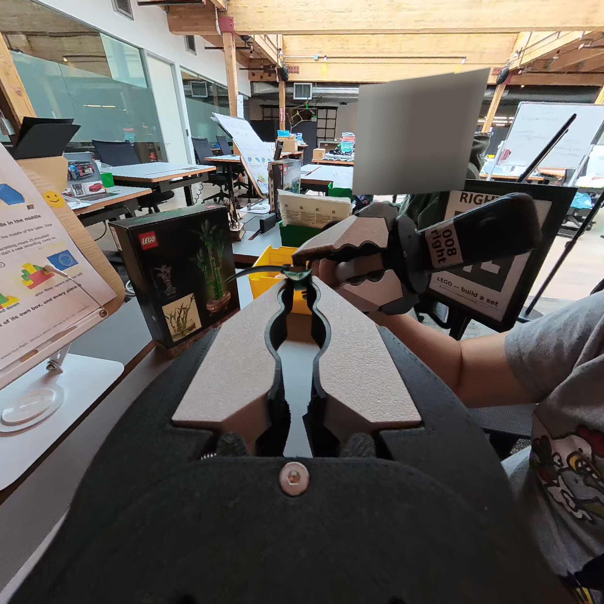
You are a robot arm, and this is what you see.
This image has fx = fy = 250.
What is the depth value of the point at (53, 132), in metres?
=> 1.304 metres
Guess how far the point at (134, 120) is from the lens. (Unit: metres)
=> 4.809 metres
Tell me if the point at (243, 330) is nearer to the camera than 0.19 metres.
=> Yes
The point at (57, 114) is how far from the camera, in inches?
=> 139.7 inches
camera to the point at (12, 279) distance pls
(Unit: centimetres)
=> 32.0 centimetres
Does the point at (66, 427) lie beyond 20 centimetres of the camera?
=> Yes
